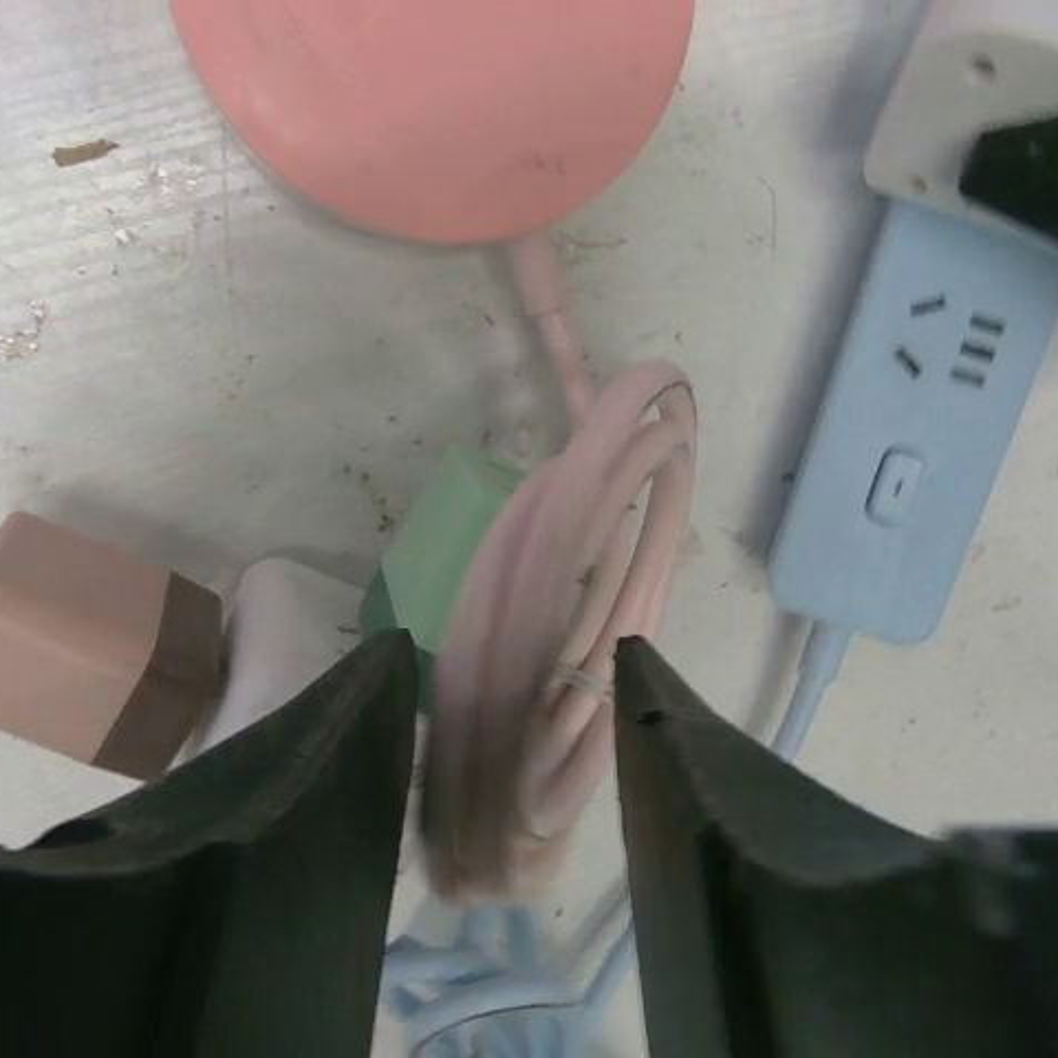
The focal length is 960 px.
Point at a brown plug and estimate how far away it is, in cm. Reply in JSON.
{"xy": [78, 640], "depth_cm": 17.8}
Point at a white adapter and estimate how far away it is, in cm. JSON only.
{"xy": [1012, 60], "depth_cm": 17.0}
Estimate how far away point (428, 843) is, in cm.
16.1
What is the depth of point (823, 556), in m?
0.242
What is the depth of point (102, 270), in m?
0.200
